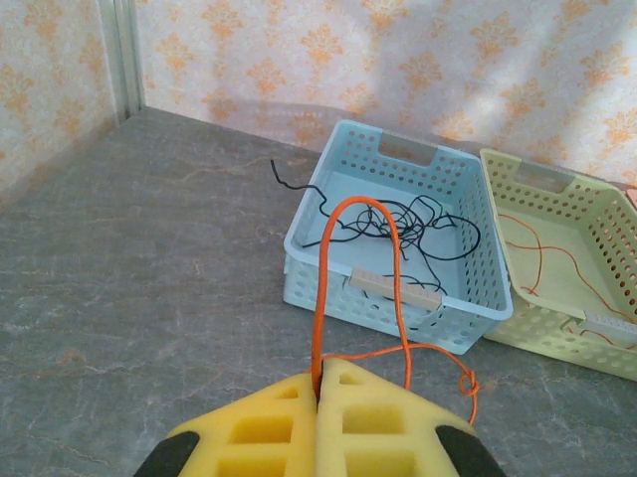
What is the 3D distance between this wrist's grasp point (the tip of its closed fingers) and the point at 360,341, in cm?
30.4

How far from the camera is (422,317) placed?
359 mm

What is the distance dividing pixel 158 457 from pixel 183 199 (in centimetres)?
46.5

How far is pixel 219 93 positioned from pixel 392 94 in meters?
0.267

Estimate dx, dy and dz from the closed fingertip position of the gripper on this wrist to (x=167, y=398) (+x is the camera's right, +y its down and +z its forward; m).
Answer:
(-0.119, 0.094, 0.219)

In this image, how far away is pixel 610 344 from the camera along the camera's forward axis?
1.223ft

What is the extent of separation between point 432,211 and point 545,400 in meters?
0.270

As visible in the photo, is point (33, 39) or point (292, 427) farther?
point (33, 39)

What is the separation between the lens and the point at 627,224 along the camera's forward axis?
1.685 ft

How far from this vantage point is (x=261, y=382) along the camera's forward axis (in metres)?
0.338

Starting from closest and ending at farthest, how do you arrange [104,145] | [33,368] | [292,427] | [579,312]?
[292,427] → [33,368] → [579,312] → [104,145]

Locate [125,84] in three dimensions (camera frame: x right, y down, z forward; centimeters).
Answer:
(-29.2, -24.1, 60.5)

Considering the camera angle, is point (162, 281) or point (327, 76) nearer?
point (162, 281)

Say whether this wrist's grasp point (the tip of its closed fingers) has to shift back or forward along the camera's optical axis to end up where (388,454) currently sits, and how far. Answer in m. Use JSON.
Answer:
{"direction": "back", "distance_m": 0.036}

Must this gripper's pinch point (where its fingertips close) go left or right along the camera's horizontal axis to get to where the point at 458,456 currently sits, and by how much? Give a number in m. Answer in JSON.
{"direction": "right", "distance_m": 0.020}

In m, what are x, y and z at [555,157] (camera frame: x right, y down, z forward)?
(0.355, -0.120, 0.568)

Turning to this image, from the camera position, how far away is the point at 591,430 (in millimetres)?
359

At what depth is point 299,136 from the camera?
0.630m

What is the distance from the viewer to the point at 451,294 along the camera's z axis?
44.8 cm

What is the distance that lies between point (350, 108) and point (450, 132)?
152mm

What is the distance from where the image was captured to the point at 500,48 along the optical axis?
49.6cm

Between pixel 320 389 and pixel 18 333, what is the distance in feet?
1.180

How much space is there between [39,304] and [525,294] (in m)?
0.441

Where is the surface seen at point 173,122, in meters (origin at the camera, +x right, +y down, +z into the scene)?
(-0.224, -0.187, 0.624)

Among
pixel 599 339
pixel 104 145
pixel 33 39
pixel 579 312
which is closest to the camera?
pixel 579 312

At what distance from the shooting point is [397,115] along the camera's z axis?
22.73 inches
